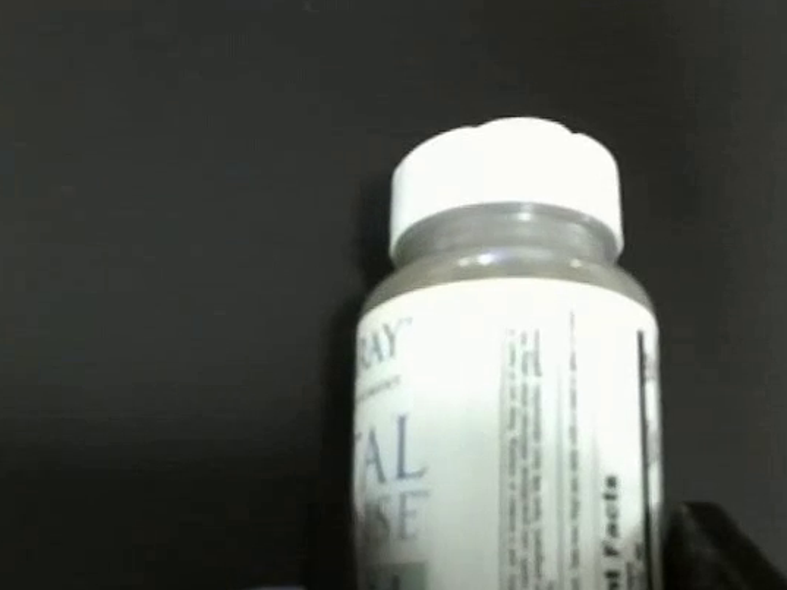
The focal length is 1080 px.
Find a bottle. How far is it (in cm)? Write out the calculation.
Pixel: (504, 382)
Edges: (353, 468), (659, 456)
Size in pixels = sqrt((659 - 353)^2 + (468 - 456)^2) = 306 px
Real size: about 4.7 cm
Distance = focal length * real size / size in pixels = 1080 * 4.7 / 306 = 16.6 cm
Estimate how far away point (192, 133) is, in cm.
20.8
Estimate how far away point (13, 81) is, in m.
0.204
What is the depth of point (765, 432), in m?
0.215
